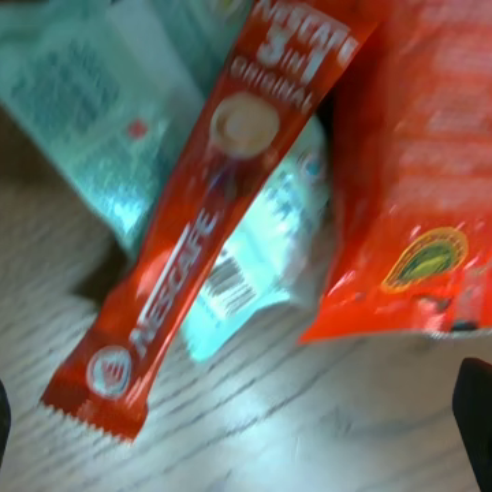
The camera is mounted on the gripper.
To switch this shot from landscape to portrait, suppose you rotate it a quarter turn to the right, clockwise. Would the red plastic snack packet near <468, 89> then sit above or below the pale green packet near <79, 63>?

below

If the arms must not cross, with one working from the image's left and the other from its right, which object goes to the right arm, the red plastic snack packet near <468, 89> or the pale green packet near <79, 63>?

the red plastic snack packet

